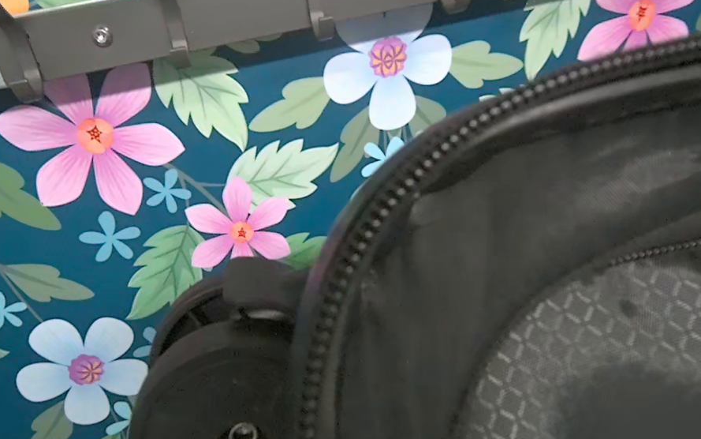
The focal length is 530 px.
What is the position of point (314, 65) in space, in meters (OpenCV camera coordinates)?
(-0.026, -0.099, 0.359)

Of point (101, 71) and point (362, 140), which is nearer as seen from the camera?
point (101, 71)

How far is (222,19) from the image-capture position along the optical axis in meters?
0.312

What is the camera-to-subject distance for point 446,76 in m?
0.383

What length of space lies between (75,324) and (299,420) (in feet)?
1.172

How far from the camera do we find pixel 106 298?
386mm

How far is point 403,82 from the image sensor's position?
378 millimetres

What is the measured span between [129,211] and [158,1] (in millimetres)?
141

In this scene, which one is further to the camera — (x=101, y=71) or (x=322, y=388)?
(x=101, y=71)

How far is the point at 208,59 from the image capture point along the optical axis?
34.0 cm

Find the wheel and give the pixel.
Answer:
[212, 438]

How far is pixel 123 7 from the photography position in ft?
0.965

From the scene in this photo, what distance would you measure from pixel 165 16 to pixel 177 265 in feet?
0.549

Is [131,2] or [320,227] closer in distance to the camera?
[131,2]

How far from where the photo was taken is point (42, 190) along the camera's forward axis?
351 mm

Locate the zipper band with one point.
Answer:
(326, 300)

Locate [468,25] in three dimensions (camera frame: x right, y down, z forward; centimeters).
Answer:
(8.2, -12.7, 36.8)

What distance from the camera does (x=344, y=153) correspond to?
1.281ft

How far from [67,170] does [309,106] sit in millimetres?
166
